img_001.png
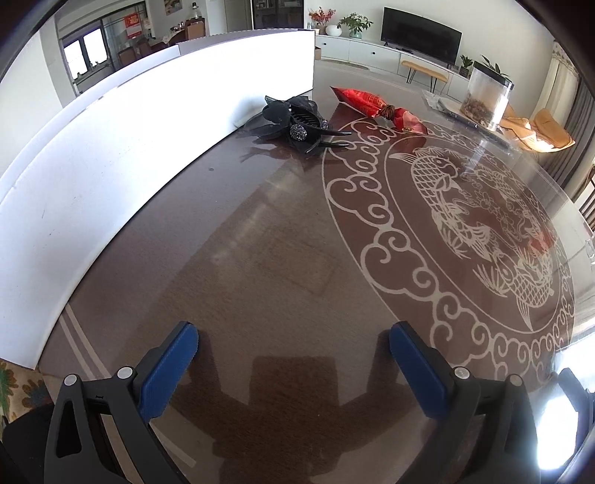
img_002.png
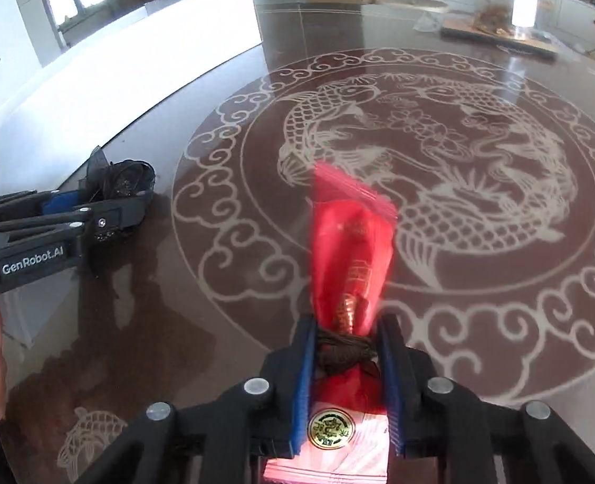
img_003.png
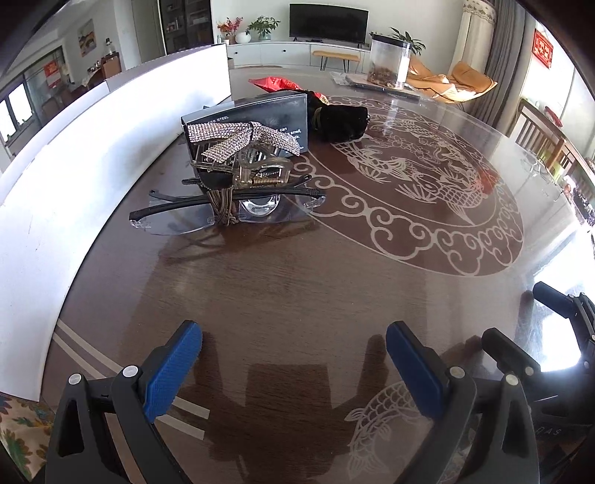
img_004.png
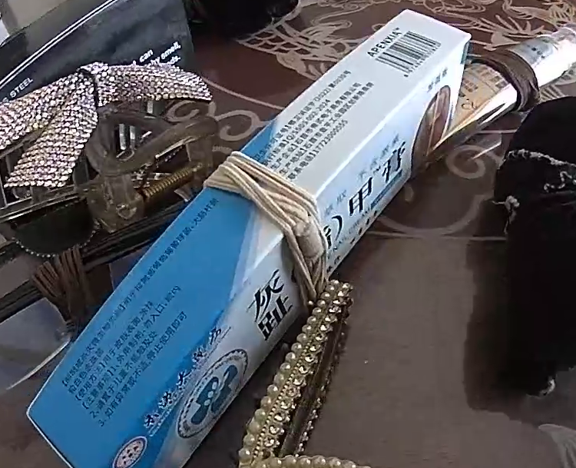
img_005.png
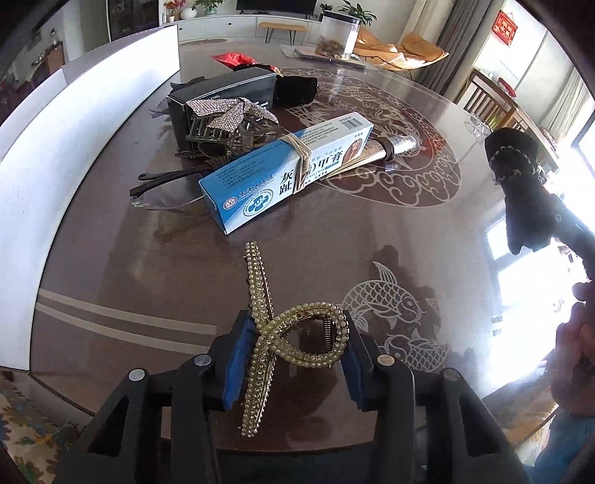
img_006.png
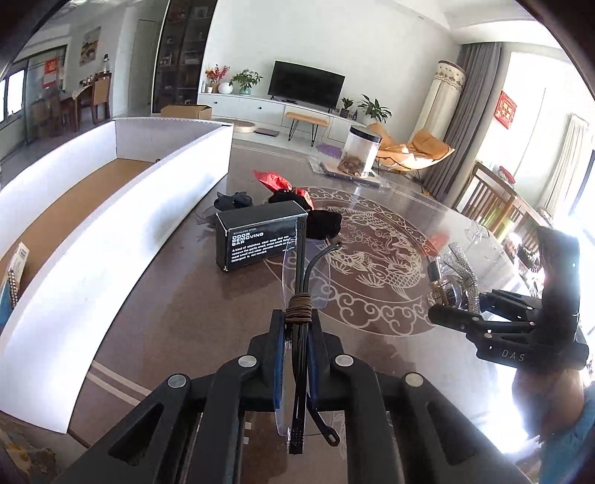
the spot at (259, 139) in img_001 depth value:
20.3 cm
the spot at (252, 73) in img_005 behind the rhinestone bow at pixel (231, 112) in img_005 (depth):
2.2 cm
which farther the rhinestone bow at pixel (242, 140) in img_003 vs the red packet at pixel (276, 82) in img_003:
The red packet
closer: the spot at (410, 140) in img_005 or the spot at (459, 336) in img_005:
The spot at (459, 336) in img_005
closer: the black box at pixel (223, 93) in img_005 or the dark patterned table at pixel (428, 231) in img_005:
The black box
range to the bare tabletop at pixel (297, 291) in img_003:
13.2 cm
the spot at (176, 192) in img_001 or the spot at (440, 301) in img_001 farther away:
The spot at (176, 192) in img_001
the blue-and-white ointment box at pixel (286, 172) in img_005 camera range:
13.7 cm
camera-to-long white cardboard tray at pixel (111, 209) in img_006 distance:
14.2 cm
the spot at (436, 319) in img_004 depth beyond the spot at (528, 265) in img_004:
2.6 cm
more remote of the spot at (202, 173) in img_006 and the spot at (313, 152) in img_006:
The spot at (313, 152) in img_006
